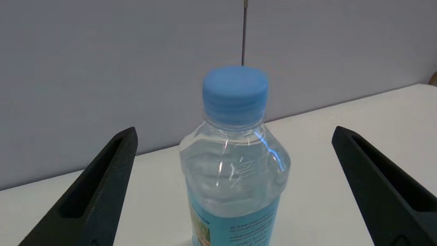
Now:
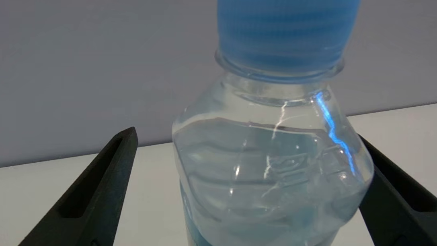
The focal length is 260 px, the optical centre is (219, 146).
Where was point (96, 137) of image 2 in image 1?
[98, 151]
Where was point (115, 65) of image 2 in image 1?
[112, 92]
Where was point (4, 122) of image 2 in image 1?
[21, 148]
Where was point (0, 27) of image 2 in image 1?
[19, 74]
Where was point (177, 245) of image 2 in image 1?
[178, 229]
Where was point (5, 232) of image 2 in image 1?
hidden
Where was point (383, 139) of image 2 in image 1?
[331, 129]
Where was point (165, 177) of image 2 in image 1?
[160, 178]
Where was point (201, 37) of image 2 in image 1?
[179, 64]
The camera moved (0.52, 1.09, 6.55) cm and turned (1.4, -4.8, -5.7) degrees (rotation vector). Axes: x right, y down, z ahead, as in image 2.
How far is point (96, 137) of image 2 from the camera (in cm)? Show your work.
In image 1: (98, 151)
Lens distortion: small
Without the rotation = (98, 151) rotated by (-1.4, 4.8, 5.7) degrees = (123, 146)
Disparity in x = 123 - 96 = 27 px
Pixels from centre = 123 - 219 = -96 px
Depth = (focal length * move right - pixels from centre * move ahead) / disparity = (260 * 0.52 - (-96) * 6.55) / 27 = (135.2 - (-628.8)) / 27 = 764 / 27 = 28.3 cm
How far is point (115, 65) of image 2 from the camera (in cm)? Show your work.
In image 1: (112, 92)
Lens distortion: small
Without the rotation = (112, 92) rotated by (-1.4, 4.8, 5.7) degrees = (142, 91)
Disparity in x = 142 - 115 = 27 px
Pixels from centre = 142 - 219 = -77 px
Depth = (focal length * move right - pixels from centre * move ahead) / disparity = (260 * 0.52 - (-77) * 6.55) / 27 = (135.2 - (-504.35)) / 27 = 639.55 / 27 = 23.7 cm
